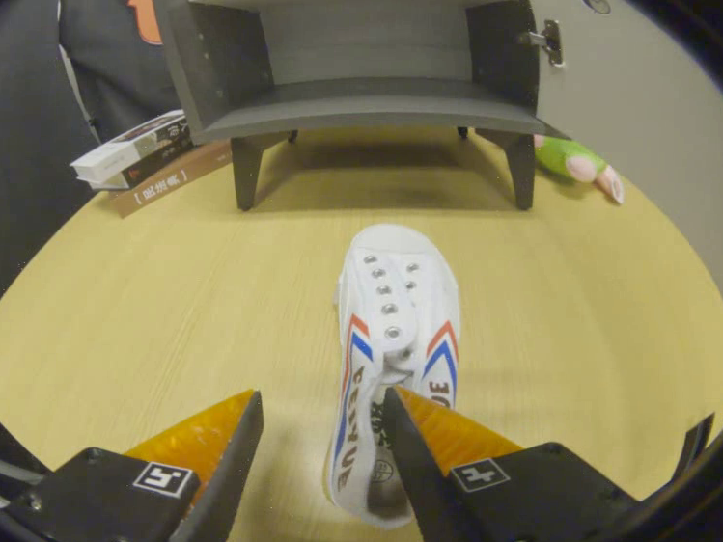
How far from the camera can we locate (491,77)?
0.356 metres

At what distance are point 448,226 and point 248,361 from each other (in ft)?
0.888

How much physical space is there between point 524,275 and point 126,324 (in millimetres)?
399

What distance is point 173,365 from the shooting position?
206mm

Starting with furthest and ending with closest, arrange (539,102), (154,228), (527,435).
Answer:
(154,228), (539,102), (527,435)

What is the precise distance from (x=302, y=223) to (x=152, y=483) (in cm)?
34.0

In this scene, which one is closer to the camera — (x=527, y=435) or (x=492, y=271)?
(x=527, y=435)

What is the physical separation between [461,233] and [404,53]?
0.387 m

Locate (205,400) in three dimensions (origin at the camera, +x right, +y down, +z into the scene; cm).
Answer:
(-10.9, 10.9, 18.5)

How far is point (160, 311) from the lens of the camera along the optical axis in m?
0.252

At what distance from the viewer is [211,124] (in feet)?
0.908

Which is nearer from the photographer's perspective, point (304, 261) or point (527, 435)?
point (527, 435)

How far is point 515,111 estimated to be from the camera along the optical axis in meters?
0.277

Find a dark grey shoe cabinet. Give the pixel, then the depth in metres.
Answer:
(361, 46), 0.396 metres

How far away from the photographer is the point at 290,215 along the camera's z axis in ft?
1.233

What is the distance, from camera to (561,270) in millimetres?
288

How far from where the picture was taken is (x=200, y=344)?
225 millimetres

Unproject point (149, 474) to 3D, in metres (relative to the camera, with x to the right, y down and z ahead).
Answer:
(-0.057, 0.069, 0.053)

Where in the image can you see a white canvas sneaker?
(395, 345)
